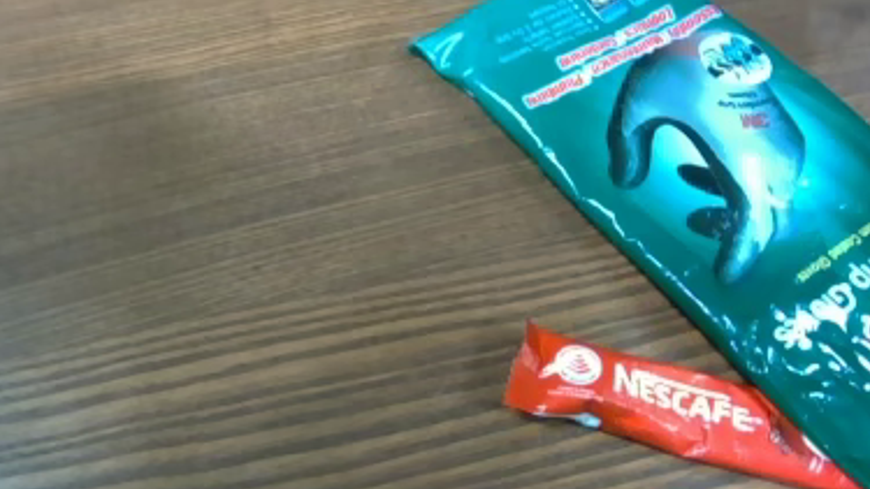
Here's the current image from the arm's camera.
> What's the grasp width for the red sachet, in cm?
2.8 cm
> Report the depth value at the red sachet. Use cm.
The camera is 24.4 cm from the red sachet.
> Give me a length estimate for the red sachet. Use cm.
Around 10.2 cm, longest side.
